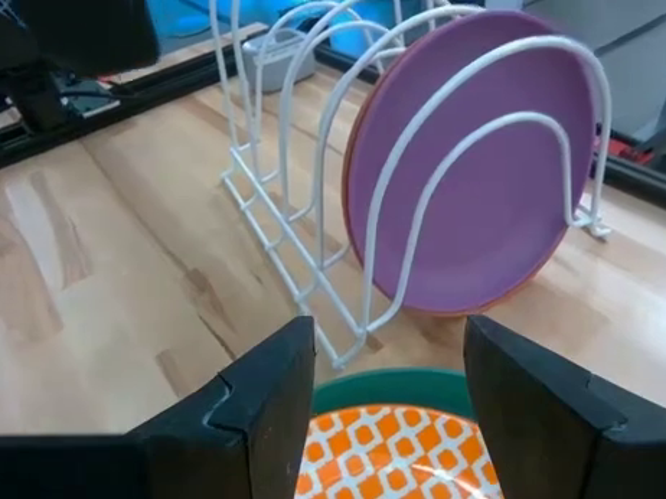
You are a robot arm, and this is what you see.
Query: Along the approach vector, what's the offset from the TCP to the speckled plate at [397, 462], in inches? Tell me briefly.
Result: The speckled plate at [397, 462]: 3.8 inches.
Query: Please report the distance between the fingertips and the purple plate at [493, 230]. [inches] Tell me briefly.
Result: Roughly 9.7 inches.
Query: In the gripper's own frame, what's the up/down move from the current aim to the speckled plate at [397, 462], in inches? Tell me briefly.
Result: Around 5.2 inches down, I think.
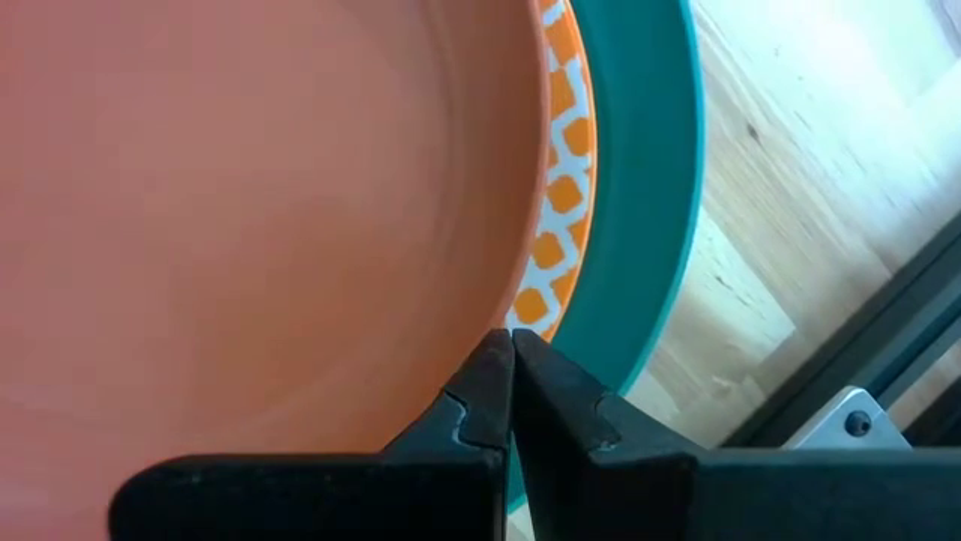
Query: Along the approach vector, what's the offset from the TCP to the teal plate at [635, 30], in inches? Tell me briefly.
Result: The teal plate at [635, 30]: 2.3 inches.
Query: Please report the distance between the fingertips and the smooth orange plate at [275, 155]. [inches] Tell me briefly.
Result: Roughly 3.5 inches.
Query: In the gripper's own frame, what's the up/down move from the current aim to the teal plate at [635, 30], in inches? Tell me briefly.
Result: Around 2.7 inches up, I think.
